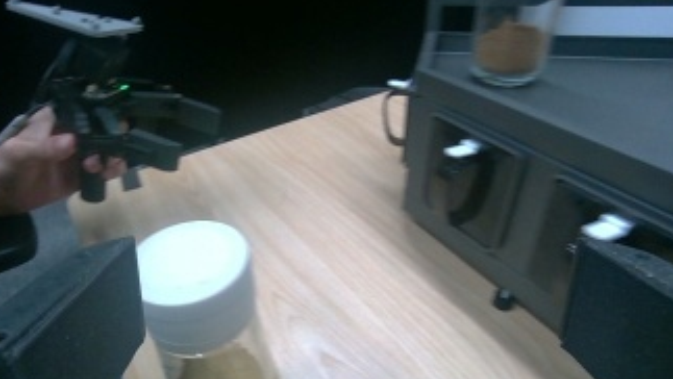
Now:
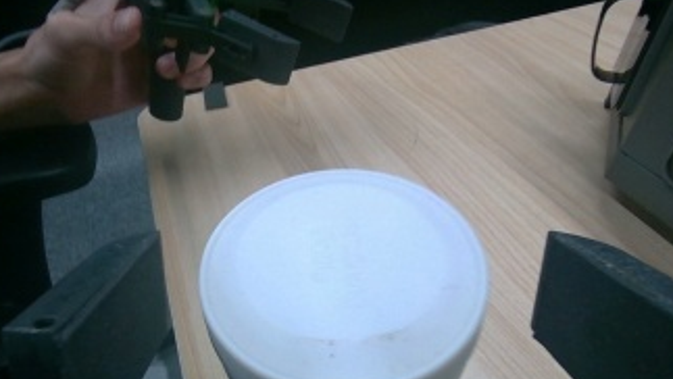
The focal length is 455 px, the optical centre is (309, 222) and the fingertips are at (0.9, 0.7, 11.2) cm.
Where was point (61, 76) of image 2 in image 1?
[12, 180]
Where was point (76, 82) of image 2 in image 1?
[22, 183]
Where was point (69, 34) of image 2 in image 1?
[21, 152]
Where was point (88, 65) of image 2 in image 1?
[33, 171]
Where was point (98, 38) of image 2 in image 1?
[43, 154]
